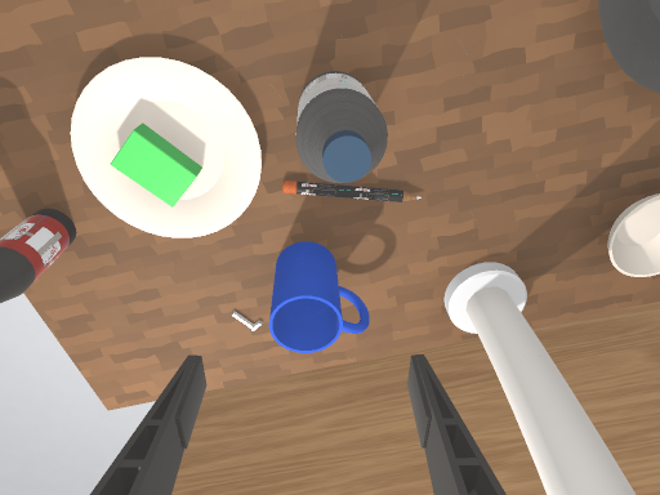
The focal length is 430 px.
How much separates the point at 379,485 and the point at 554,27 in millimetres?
589

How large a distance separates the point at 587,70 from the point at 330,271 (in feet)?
0.976

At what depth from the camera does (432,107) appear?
0.397m

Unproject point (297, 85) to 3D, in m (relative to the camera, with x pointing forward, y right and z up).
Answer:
(0.382, -0.029, 0.144)

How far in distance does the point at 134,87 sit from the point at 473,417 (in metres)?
0.633

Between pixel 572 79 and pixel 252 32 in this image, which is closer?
pixel 252 32

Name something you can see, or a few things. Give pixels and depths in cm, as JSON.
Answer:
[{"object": "plate", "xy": [181, 121], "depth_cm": 38.9}, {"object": "marker", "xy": [347, 191], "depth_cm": 42.2}, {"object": "bowl", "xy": [637, 239], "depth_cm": 47.4}, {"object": "bottle", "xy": [340, 128], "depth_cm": 27.6}, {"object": "hex key", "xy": [246, 321], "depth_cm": 50.4}, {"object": "mug", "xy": [310, 317], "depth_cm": 45.0}]

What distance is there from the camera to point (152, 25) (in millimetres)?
354

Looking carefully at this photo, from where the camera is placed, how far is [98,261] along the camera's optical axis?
46.1cm

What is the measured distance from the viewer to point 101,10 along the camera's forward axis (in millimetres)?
347

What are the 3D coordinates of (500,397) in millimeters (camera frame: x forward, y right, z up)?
(686, 272, -239)

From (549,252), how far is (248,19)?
1.276ft

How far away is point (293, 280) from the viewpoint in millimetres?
400

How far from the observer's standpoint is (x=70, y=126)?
391 mm

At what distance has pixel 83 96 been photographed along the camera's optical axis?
0.364 m

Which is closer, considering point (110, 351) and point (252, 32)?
point (252, 32)

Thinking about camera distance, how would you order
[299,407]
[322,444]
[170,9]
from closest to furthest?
[170,9]
[322,444]
[299,407]

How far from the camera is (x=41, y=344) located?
4.498 feet
